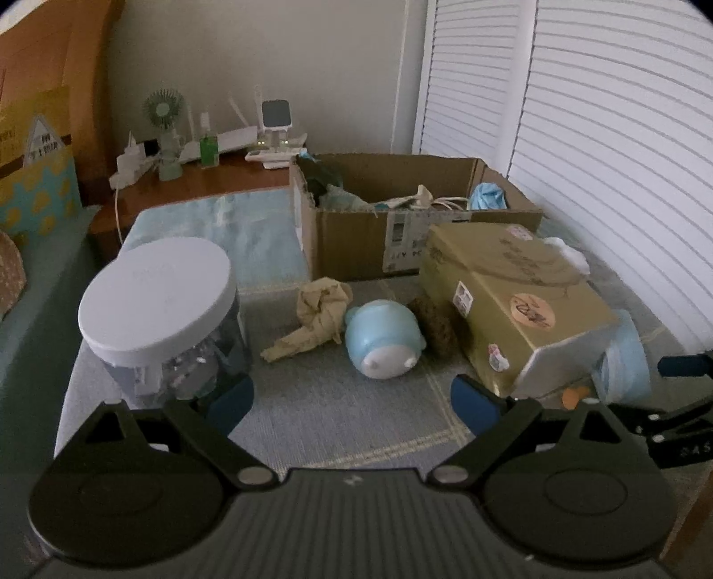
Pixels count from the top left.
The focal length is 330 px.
**Measure how far the tan carton at pixel x=513, y=294 and the pale-blue plush toy at pixel x=383, y=339 are from each other.
[1] 3.2 in
[2] 2.2 in**
[1] 3.2 in

**Which sits in front relative to the camera, the point at x=294, y=116 or the tan carton at pixel x=513, y=294?
[1] the point at x=294, y=116
[2] the tan carton at pixel x=513, y=294**
[2] the tan carton at pixel x=513, y=294

**Between the point at x=295, y=260 and the pale-blue plush toy at pixel x=383, y=339, which is at greater depth?
[1] the pale-blue plush toy at pixel x=383, y=339
[2] the point at x=295, y=260**
[2] the point at x=295, y=260

**I'd like the distance from the camera to the point at x=208, y=135.
[1] 2.4 in
[2] 5.3 in
[3] 11.4 in
[4] 24.7 in**
[4] 24.7 in

**Of the two, the white-lidded jar at pixel x=156, y=299 and the point at x=556, y=211, which one is farther back?
[1] the point at x=556, y=211
[2] the white-lidded jar at pixel x=156, y=299**
[1] the point at x=556, y=211

**How far away from the viewer does the point at x=465, y=253 sit?
[1] 4.3 in
[2] 8.3 in**
[2] 8.3 in

